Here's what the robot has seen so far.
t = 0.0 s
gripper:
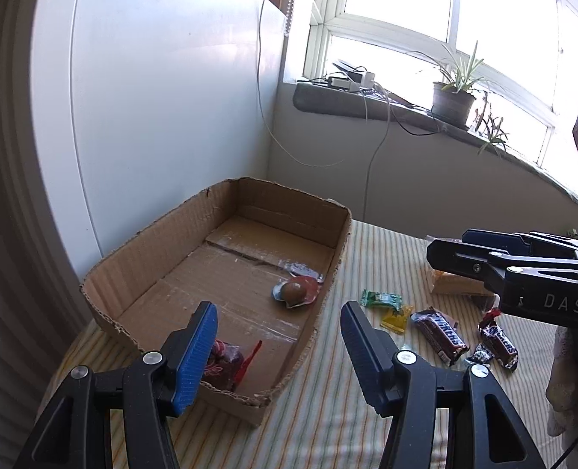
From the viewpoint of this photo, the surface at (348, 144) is 677 millimetres away.
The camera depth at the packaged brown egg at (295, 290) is 249 millimetres.
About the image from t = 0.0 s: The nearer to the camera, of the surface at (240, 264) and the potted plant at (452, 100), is the surface at (240, 264).
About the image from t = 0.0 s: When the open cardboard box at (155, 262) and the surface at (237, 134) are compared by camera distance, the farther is the surface at (237, 134).
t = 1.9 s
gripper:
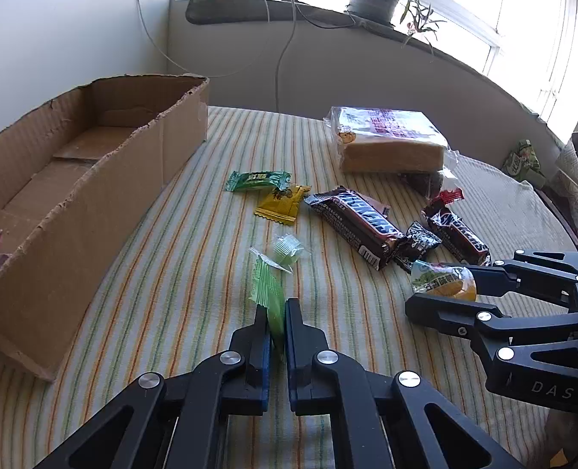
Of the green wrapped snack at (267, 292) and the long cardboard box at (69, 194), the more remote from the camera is the green wrapped snack.
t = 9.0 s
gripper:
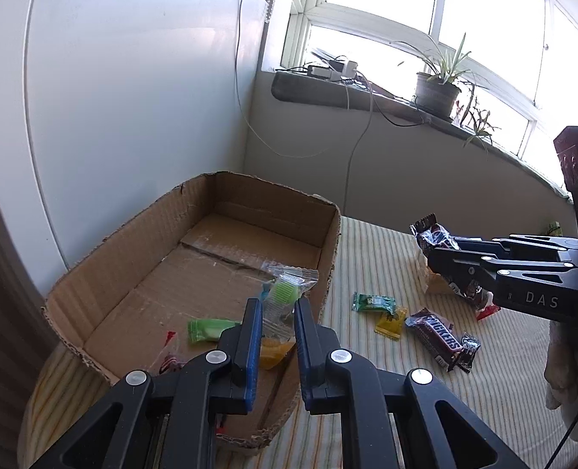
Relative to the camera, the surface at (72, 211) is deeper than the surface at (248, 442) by 71 millimetres.
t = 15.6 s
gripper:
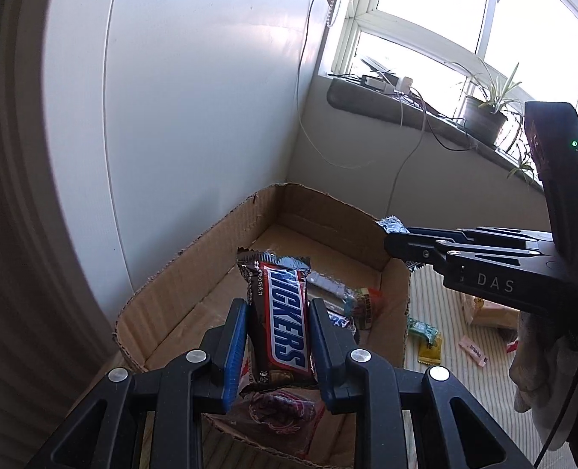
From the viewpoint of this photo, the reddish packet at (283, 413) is 127 millimetres away.
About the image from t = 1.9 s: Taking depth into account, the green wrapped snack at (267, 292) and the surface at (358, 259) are 75 millimetres apart.
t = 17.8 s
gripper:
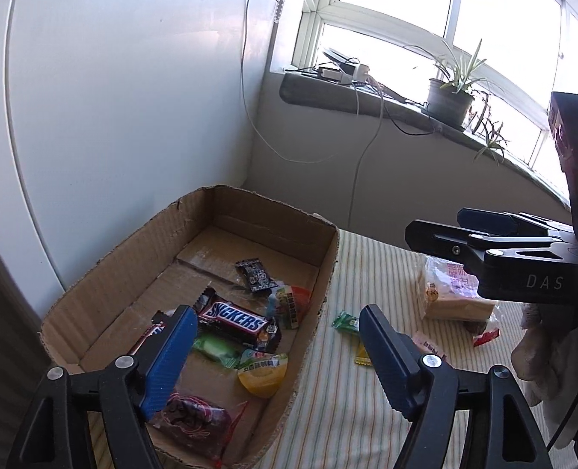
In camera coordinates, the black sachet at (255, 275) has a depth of 260 millimetres.
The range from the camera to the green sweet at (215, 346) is 197 millimetres.
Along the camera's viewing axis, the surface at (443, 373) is 63 millimetres out.
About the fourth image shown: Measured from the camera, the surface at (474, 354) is 231 millimetres away.
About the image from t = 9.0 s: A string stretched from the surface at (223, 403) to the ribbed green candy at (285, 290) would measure 63 millimetres.
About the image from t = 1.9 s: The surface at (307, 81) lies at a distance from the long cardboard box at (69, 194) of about 631 millimetres.
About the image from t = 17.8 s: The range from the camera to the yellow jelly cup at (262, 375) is 173 millimetres.
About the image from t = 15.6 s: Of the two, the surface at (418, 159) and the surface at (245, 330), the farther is the surface at (418, 159).
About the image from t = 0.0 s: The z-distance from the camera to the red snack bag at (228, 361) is 154 millimetres.
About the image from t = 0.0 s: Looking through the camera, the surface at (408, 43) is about 1007 millimetres away.
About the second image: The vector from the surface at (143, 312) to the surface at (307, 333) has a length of 80 millimetres.
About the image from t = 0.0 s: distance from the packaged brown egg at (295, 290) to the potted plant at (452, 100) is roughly 701 millimetres
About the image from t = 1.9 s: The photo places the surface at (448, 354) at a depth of 121 millimetres.
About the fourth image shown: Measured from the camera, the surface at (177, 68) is 140 millimetres away.
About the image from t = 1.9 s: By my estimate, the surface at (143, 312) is 110 millimetres from the camera.
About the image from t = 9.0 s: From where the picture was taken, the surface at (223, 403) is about 63 millimetres away.
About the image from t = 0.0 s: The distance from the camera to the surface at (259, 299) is 251 millimetres.
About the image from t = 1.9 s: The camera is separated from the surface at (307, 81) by 574 millimetres.
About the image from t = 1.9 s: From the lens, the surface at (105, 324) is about 100 millimetres away.
